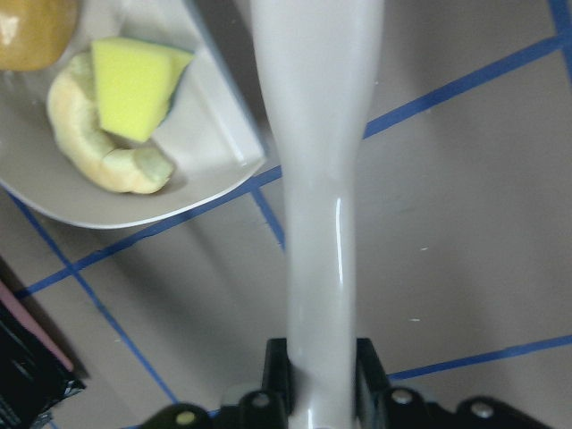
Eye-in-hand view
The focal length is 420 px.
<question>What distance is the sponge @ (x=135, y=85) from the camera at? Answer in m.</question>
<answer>approx. 0.284 m</answer>
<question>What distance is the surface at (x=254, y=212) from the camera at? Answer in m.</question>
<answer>approx. 0.364 m</answer>
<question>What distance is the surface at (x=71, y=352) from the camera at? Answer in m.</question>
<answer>approx. 0.515 m</answer>
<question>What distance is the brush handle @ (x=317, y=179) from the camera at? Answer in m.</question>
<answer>approx. 0.127 m</answer>
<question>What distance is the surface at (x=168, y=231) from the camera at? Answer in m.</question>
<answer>approx. 0.395 m</answer>
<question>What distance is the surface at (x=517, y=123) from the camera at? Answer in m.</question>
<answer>approx. 0.284 m</answer>
